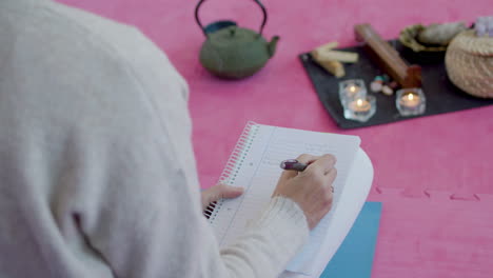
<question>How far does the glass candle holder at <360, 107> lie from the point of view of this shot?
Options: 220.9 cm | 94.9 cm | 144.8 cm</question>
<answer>144.8 cm</answer>
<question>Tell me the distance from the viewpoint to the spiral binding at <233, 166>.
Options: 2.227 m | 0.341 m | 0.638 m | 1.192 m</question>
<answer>1.192 m</answer>
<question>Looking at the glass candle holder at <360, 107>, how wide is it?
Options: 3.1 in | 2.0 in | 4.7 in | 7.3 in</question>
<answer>2.0 in</answer>
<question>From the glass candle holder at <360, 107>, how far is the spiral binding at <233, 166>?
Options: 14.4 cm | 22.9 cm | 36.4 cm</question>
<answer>36.4 cm</answer>
